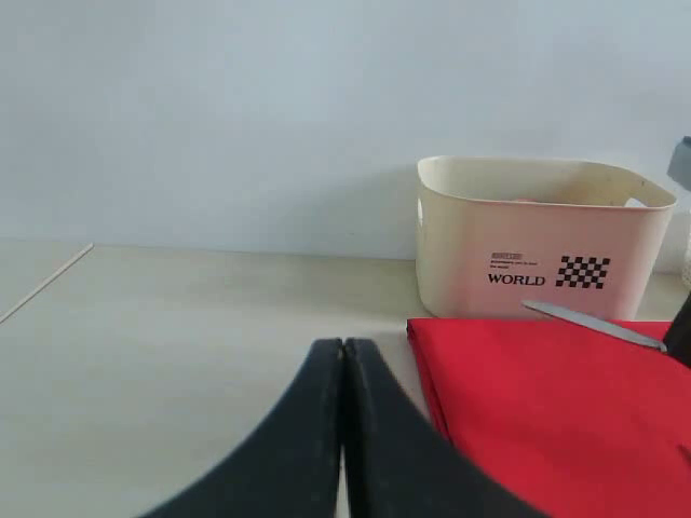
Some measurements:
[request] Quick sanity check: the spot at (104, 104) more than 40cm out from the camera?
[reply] Yes.
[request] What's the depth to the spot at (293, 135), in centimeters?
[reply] I'd say 63.5cm.
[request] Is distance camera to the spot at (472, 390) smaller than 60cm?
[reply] Yes.
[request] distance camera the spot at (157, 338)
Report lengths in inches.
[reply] 20.3in or so.
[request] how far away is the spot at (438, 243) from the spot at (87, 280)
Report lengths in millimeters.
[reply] Around 405mm.
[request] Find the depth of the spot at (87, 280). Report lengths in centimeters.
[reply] That's 62.2cm.
